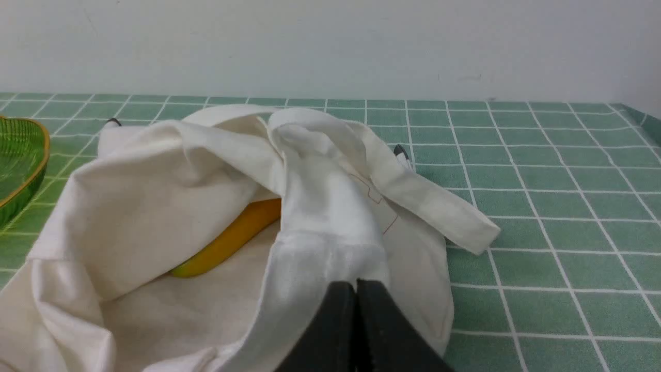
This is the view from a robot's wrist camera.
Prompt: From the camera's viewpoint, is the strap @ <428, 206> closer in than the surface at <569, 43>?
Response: yes

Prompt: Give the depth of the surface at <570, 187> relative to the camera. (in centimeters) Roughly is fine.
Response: 45 centimeters

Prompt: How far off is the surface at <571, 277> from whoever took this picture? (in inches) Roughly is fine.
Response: 14 inches

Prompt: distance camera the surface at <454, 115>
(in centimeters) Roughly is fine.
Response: 57 centimeters

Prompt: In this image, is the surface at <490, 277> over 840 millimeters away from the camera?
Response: no

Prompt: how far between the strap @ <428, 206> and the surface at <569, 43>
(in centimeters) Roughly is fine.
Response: 33 centimeters

